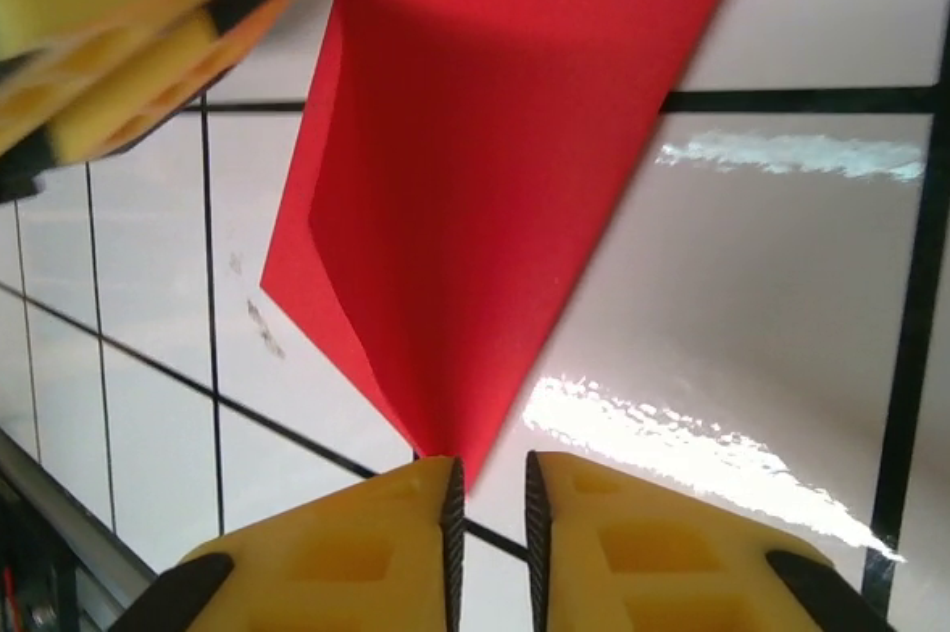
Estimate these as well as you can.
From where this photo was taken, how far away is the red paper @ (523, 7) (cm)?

12.8

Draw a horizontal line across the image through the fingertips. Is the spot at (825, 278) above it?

yes

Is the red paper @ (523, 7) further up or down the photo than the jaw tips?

up

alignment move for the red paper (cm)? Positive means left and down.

-0.6, -5.9

